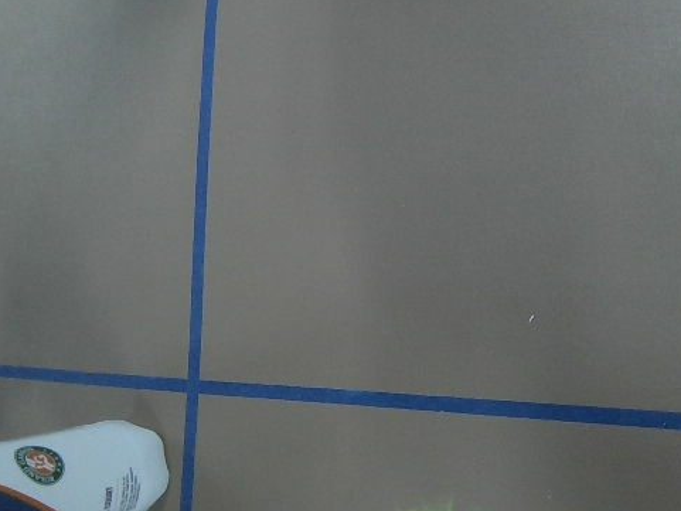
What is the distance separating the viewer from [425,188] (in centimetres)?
43.7

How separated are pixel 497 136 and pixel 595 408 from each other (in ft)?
0.59

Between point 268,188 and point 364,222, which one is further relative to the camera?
point 268,188

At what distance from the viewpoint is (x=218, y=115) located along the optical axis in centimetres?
50.0

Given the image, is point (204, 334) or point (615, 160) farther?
point (204, 334)

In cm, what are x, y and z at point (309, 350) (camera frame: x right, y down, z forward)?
(-2.2, 6.6, 45.4)

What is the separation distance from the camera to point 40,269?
544 millimetres

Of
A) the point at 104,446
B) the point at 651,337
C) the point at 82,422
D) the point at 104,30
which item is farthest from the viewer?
the point at 104,30

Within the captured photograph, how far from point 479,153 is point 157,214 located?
0.817ft

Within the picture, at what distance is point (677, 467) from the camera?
36.7 centimetres

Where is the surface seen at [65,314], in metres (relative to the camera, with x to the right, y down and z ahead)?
(-0.220, 0.048, 0.530)

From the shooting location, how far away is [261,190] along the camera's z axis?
48.1cm

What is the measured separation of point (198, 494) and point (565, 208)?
0.32 m

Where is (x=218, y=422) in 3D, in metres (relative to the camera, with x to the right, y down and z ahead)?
(-0.087, 0.120, 0.472)

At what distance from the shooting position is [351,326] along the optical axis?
17.52 inches

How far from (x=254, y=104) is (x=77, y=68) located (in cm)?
17.3

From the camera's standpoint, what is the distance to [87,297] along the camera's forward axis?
1.722 ft

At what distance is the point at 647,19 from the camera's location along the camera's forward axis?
1.309 ft

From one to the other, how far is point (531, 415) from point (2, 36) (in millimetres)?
543

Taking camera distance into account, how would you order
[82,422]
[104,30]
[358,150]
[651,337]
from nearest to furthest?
[651,337] → [358,150] → [82,422] → [104,30]

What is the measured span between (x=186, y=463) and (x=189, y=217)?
0.18 meters

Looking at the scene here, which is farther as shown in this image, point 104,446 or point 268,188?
point 268,188

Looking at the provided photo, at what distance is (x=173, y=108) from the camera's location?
515 millimetres
